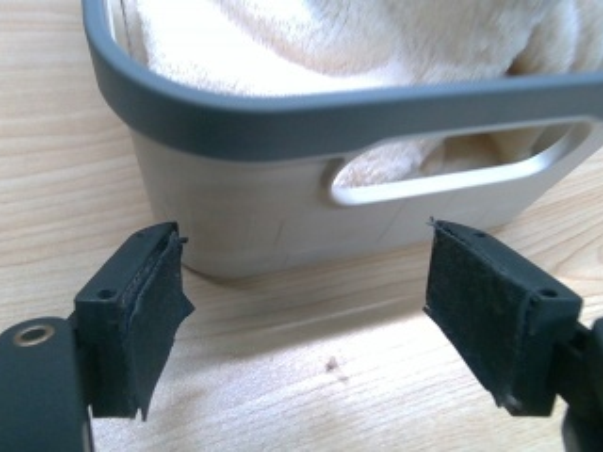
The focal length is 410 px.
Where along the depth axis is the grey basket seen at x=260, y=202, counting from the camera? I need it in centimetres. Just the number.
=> 11.3
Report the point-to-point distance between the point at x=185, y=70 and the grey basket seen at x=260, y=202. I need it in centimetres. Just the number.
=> 6.6
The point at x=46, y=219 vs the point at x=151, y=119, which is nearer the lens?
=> point at x=151, y=119
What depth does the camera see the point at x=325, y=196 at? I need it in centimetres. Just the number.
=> 12.0
